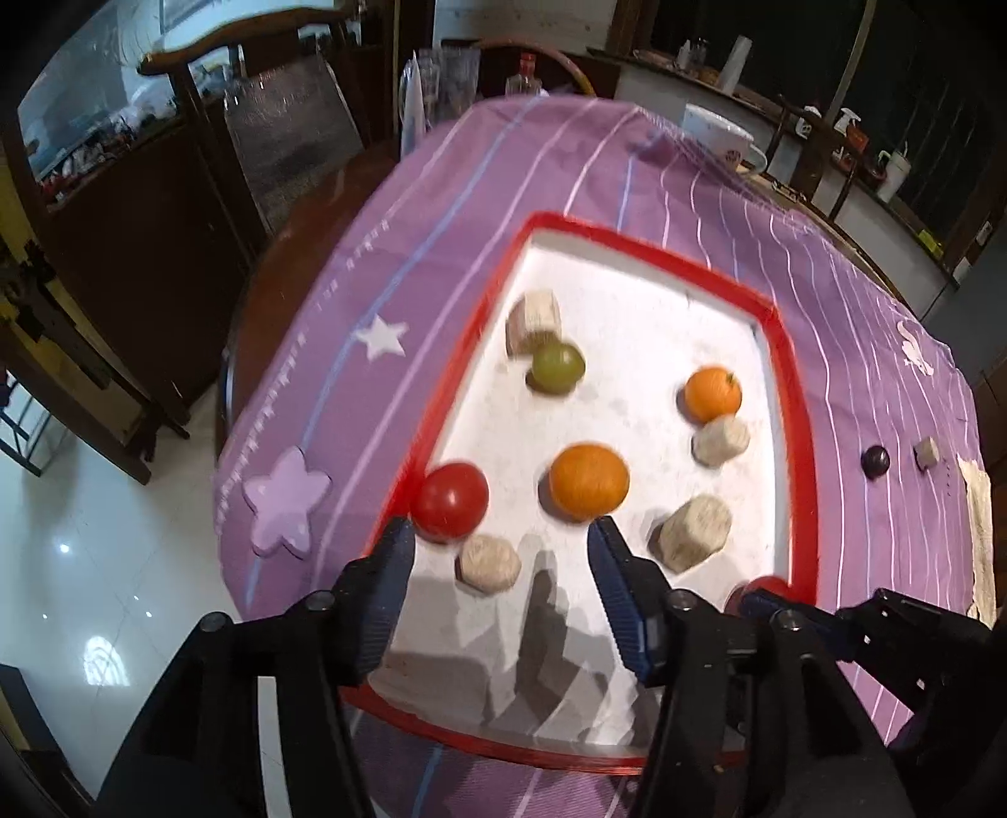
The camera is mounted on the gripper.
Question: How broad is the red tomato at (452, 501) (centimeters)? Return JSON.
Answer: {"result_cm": 2.8}

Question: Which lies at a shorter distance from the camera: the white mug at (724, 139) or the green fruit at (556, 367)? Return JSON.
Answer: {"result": "green fruit"}

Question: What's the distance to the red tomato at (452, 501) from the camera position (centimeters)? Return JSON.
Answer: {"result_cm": 14.5}

